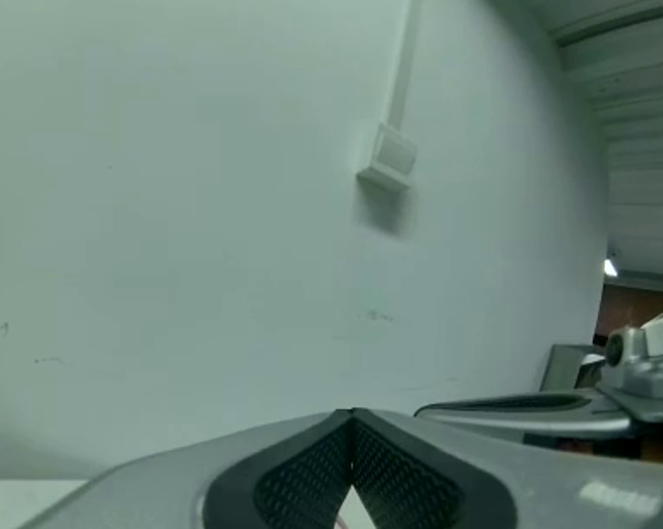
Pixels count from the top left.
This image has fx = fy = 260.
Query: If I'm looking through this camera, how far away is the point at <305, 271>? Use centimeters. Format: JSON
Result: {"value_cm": 39.6}
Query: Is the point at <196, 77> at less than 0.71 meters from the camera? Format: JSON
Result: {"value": true}
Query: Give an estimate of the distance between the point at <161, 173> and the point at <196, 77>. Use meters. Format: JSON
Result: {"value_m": 0.154}
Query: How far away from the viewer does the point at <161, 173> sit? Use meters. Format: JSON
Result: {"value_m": 0.314}
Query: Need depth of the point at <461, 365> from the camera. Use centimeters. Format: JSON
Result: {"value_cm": 56.1}
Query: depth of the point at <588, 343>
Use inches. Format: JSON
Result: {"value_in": 43.7}
